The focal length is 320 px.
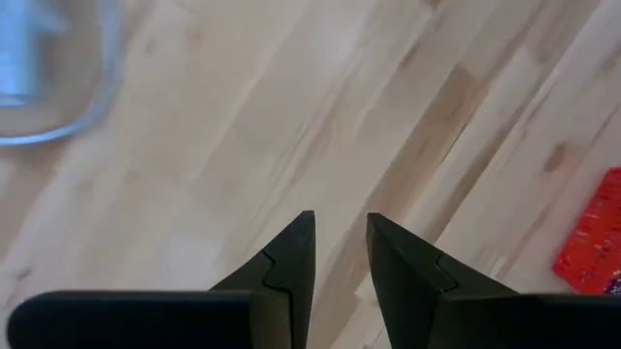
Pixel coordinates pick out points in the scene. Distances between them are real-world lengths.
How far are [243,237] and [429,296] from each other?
0.223m

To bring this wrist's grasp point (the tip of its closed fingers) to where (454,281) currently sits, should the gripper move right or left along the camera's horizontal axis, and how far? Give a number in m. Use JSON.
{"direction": "right", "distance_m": 0.018}

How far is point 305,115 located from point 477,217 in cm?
20.1

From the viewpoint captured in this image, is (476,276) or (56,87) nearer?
(476,276)

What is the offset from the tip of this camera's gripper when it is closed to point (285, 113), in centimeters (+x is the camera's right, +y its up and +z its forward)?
(-3.2, 6.9, 14.1)

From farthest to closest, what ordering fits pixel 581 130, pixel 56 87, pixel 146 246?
pixel 581 130 > pixel 146 246 > pixel 56 87

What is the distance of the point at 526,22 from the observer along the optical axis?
27.6 centimetres

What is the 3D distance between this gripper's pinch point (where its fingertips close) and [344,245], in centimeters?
18.5

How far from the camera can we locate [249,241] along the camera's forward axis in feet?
0.880

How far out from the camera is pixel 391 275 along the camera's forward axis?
8.2 centimetres

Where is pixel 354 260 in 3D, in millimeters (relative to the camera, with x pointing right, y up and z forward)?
(39, -78, 293)

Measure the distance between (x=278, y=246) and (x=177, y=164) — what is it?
190 millimetres

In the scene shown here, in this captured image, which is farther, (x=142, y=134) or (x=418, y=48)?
(x=418, y=48)

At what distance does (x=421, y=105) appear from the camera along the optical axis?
273 mm

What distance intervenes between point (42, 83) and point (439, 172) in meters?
0.316

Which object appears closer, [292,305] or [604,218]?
[292,305]

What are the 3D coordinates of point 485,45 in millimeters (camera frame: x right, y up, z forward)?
(152, 116, 273)

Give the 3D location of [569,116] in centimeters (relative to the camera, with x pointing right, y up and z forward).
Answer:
(25.3, 6.0, 30.7)

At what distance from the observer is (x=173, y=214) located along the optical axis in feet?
0.819

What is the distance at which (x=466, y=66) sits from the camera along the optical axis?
274mm

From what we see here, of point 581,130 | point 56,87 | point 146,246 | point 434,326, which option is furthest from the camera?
point 581,130

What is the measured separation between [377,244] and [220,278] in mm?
214

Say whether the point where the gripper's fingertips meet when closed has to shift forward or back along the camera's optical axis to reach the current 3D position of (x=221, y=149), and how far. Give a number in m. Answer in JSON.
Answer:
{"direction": "forward", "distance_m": 0.137}

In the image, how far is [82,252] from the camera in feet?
0.793

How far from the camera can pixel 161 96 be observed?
229 mm

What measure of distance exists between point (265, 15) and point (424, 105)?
0.151 meters

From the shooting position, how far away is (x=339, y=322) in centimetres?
30.5
